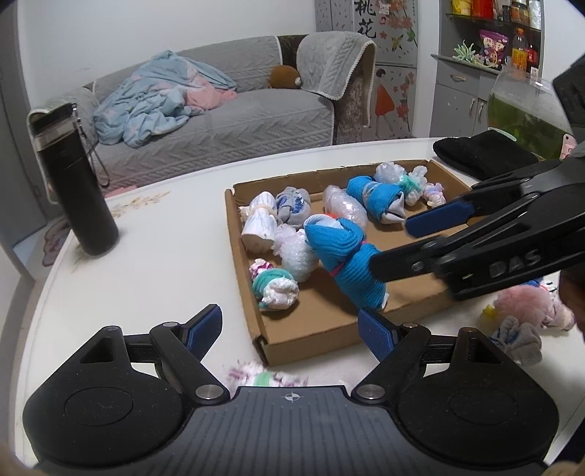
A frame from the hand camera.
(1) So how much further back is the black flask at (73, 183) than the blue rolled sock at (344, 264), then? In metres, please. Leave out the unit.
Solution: 0.040
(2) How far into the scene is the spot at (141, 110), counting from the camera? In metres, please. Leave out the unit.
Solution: 0.963
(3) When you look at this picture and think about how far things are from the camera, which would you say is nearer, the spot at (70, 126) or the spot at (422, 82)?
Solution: spot at (70, 126)
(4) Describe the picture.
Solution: A black gripper works at a white table with a cardboard tray of small rolled bundles, with a grey sofa behind it.
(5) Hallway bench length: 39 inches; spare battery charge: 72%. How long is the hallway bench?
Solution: 39 inches
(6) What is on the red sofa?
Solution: The sofa is grey, not red, and it has a crumpled blue blanket on it.
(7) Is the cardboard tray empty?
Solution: No, it holds several bundles.
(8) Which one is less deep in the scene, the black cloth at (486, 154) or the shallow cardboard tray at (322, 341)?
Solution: shallow cardboard tray
